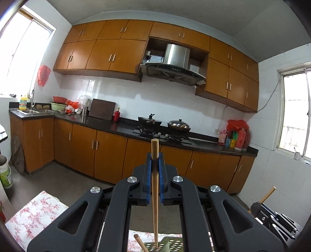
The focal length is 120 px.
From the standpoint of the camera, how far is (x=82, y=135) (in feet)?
4.075

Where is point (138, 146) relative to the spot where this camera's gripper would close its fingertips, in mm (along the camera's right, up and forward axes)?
(-178, -186, 1144)

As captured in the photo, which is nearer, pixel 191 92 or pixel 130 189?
pixel 130 189

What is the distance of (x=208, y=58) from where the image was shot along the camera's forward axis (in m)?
1.377

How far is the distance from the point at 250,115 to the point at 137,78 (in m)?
2.016

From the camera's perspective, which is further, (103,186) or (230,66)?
(230,66)

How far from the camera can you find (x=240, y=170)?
133.8 cm

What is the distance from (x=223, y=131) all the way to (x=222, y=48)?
1373 mm

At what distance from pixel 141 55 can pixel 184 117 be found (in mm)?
1095

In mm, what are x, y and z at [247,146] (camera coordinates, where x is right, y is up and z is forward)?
(1531, -330, 1532)

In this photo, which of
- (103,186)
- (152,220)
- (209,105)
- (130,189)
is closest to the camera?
(130,189)

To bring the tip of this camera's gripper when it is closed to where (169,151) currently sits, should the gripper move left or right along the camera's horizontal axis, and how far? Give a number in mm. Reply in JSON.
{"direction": "right", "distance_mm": 155}

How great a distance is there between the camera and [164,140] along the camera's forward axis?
4.320 feet

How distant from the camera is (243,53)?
135.8 cm

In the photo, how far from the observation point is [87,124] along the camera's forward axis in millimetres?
1270

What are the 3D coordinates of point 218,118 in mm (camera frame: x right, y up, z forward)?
(1070, 123, 1826)

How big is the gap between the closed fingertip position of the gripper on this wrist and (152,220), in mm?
1198

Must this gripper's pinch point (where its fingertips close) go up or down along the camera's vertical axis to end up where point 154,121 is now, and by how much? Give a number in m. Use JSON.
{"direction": "up", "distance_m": 0.081}

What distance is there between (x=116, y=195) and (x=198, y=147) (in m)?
1.346

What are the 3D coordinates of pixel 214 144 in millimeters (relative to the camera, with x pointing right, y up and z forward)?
(915, -283, 1673)

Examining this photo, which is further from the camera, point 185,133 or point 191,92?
point 191,92

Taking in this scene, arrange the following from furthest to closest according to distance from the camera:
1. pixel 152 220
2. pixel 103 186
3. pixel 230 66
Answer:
pixel 230 66 > pixel 103 186 > pixel 152 220

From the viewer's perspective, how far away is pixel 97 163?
50.75 inches

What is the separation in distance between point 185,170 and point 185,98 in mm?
1076

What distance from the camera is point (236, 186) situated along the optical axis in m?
1.375

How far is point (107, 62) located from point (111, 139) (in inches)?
39.99

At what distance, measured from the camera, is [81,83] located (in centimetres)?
173.1
